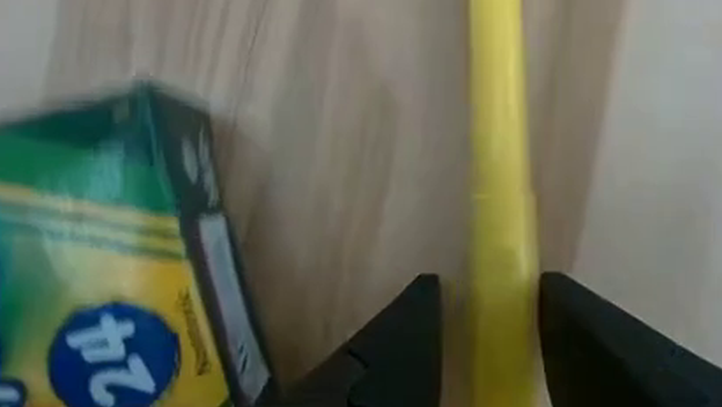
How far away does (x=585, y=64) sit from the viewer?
121mm

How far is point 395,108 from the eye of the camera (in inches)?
4.73

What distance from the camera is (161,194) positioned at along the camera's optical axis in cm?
8.9

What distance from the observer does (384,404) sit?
0.061m

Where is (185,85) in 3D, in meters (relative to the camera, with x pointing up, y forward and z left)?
(0.024, 0.119, 0.034)

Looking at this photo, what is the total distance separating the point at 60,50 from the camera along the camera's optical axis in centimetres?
11.8

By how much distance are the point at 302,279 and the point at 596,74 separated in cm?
7.8

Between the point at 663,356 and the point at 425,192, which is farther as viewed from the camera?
the point at 425,192

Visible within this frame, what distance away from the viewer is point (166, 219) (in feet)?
0.295

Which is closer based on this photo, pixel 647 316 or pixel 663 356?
pixel 663 356

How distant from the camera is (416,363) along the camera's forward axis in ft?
0.235

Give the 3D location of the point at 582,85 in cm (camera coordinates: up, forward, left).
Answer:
(2.6, 12.1, -4.9)

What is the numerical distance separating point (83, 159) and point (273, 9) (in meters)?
0.050

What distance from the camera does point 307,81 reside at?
0.120m

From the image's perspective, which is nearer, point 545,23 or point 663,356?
point 663,356

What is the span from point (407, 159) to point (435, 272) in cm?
2.4

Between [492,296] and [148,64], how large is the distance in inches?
3.20

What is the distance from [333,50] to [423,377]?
0.236ft

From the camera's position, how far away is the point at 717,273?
0.404 feet

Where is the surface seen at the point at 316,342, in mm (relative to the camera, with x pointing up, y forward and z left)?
(-29, 119, 9)

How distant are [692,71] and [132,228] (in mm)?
119
